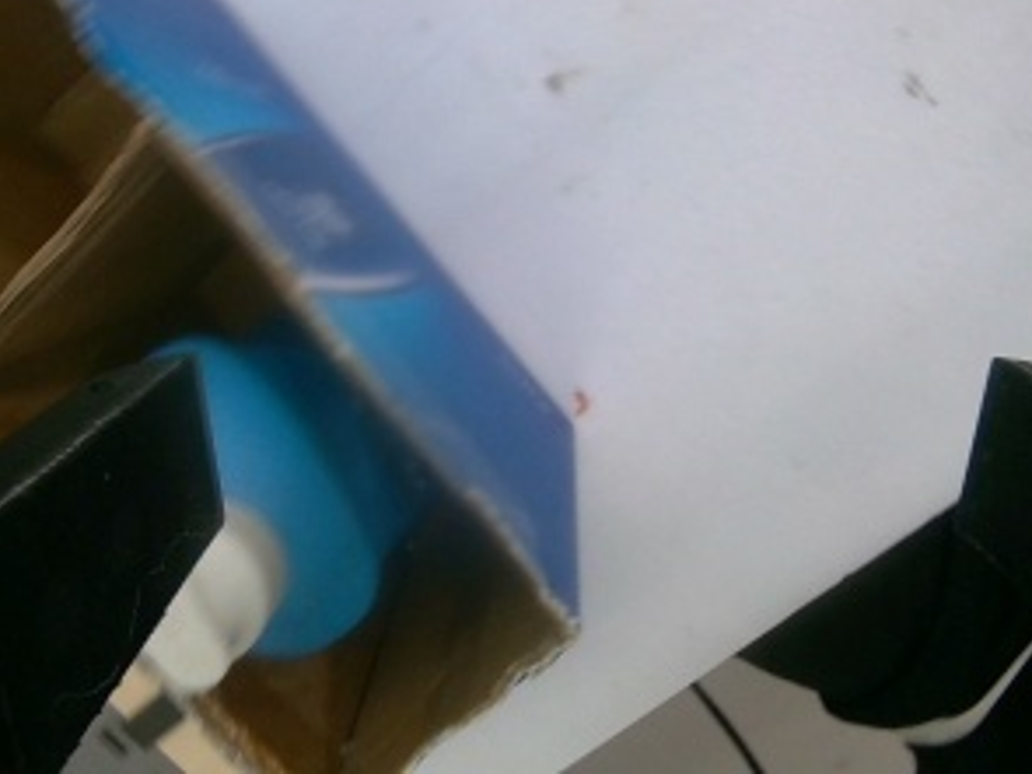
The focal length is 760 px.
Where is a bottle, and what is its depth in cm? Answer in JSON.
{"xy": [316, 481], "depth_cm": 17.5}
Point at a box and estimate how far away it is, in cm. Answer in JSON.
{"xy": [64, 187], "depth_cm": 30.9}
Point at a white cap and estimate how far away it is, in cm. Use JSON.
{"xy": [229, 593], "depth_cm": 14.8}
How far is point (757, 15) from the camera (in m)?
0.30
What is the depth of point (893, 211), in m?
0.32
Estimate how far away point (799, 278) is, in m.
0.32
